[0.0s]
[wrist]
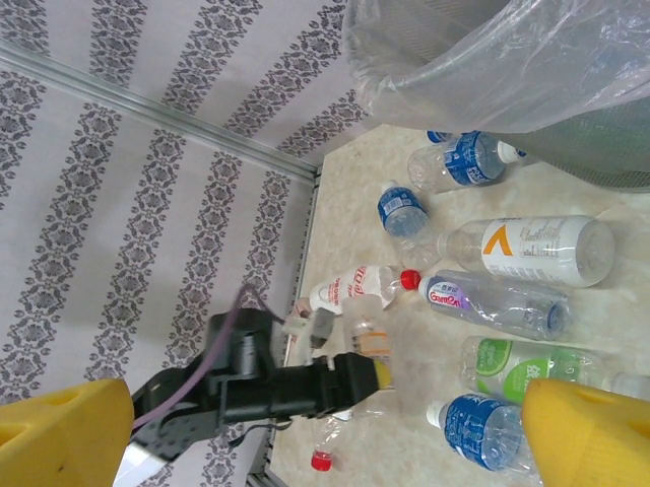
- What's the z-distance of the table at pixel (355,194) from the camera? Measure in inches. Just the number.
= 31.4
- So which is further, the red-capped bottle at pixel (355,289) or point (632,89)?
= red-capped bottle at pixel (355,289)
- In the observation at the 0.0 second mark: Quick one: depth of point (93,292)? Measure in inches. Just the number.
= 30.4
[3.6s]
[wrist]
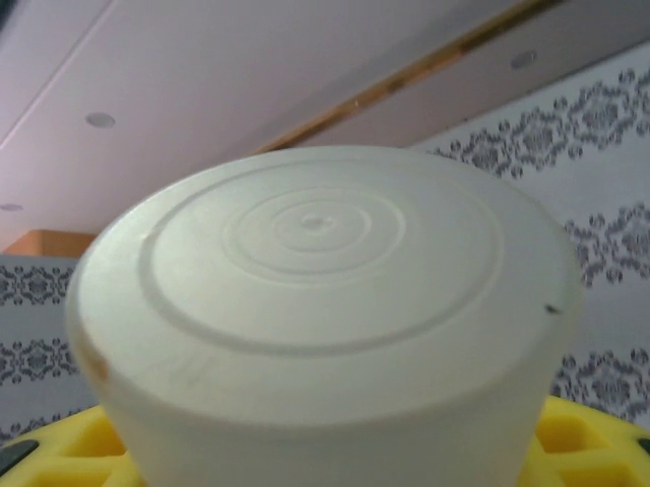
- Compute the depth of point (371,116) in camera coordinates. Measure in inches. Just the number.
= 98.2
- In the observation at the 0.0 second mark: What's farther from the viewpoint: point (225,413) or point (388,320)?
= point (388,320)
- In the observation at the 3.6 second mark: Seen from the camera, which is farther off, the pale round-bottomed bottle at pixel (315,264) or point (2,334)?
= point (2,334)
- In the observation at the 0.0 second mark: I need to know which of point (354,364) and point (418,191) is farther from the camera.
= point (418,191)
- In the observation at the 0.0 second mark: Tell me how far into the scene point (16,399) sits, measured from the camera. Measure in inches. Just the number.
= 27.3
